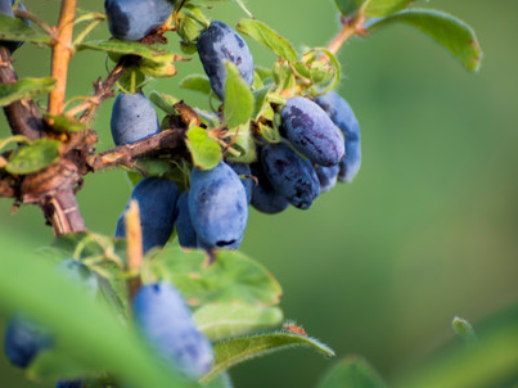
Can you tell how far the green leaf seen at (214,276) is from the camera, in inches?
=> 8.3 inches.
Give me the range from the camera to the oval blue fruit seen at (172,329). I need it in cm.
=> 19.1 centimetres.
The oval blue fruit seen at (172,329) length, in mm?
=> 19 millimetres.
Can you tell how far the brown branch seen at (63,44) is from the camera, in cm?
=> 23.6 centimetres.
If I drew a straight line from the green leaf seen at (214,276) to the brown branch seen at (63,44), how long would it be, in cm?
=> 6.3 centimetres.
